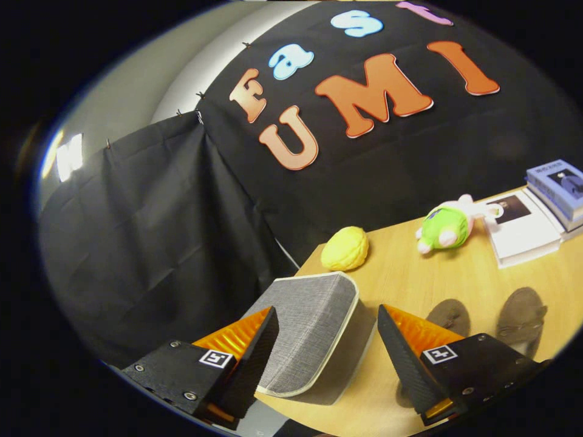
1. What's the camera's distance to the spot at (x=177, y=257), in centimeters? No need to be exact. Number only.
92
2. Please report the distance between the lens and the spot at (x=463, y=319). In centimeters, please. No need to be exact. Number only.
21
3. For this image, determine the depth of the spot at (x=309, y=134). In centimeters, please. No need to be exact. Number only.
80
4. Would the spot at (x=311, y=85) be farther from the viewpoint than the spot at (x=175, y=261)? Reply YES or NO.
NO
